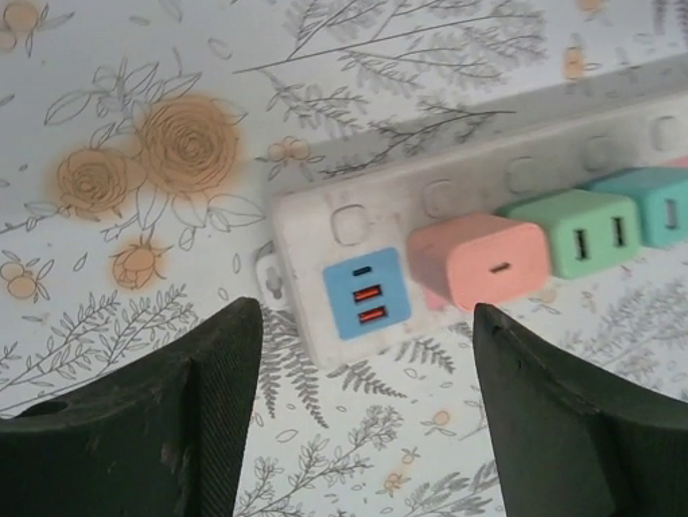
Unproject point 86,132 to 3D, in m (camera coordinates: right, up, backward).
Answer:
(-0.106, 0.052, -0.218)

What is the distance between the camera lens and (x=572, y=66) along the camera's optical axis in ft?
0.881

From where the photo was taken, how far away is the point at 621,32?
0.272 m

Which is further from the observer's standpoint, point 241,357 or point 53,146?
point 53,146

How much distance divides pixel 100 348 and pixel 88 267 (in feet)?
0.119

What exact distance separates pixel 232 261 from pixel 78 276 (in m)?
0.064

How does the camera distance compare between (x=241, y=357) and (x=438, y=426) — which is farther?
(x=438, y=426)

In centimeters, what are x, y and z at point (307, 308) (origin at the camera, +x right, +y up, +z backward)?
(-1.5, -2.1, -22.3)

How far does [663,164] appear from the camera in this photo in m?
0.257

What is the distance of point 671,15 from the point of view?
278 mm

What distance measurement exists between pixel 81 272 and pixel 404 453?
18.3 cm

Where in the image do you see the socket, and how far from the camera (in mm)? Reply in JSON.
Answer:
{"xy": [514, 168], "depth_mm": 236}

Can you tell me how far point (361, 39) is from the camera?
239 millimetres

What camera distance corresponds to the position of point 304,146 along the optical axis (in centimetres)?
24.1

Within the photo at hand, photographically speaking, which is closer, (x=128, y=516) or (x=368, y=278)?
(x=128, y=516)

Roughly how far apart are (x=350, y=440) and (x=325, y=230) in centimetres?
11.9

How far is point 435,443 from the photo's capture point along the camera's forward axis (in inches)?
11.32

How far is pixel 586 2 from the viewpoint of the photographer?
26.4 cm
